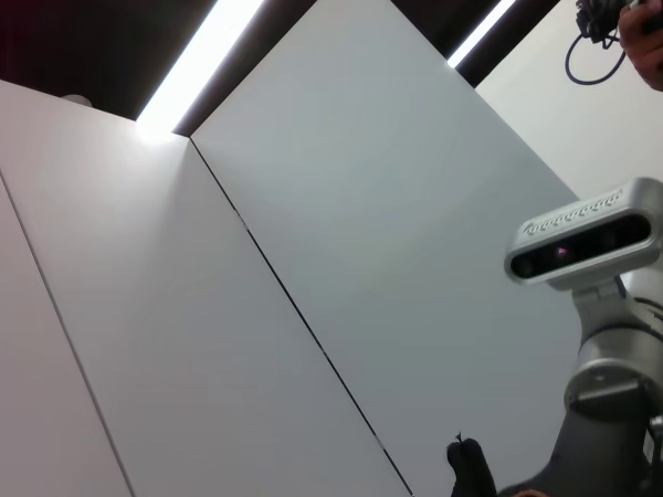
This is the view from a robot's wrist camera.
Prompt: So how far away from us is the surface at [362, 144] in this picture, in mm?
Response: 1023 mm

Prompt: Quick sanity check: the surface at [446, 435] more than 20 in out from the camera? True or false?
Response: True

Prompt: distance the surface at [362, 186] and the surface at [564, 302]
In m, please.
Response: 0.335 m

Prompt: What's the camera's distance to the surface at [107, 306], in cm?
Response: 74.5 cm

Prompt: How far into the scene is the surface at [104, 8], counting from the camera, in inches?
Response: 95.9 in

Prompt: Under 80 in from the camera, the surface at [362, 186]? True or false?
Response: True

